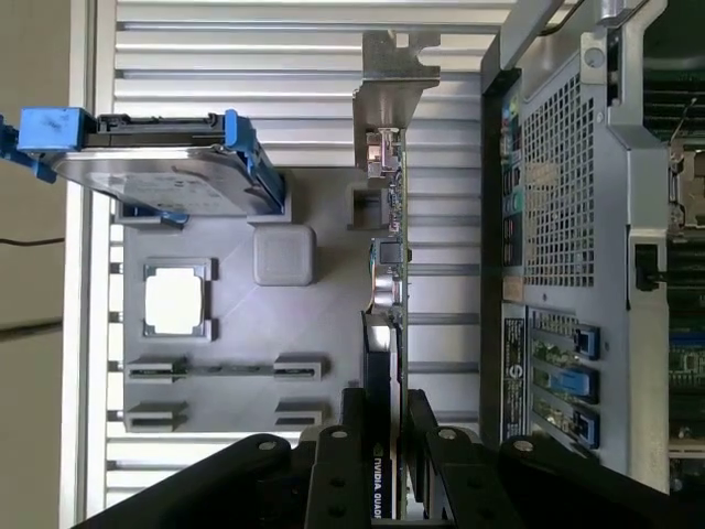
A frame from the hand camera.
<question>Where along the depth axis is the surface at [332, 359], counting from the camera? (Unit: mm) A rough figure will do.</question>
<answer>344</answer>
<question>I'd like the distance from the camera to the square CPU chip at [174, 301]. (Unit: mm) A rough figure will do.</question>
<answer>328</answer>
<question>Which is further off, the surface at [34, 34] or the gpu at [386, 277]?</question>
<answer>surface at [34, 34]</answer>
<question>Which lies at the greater depth: the surface at [123, 202] or the surface at [659, 479]?</question>
<answer>surface at [123, 202]</answer>
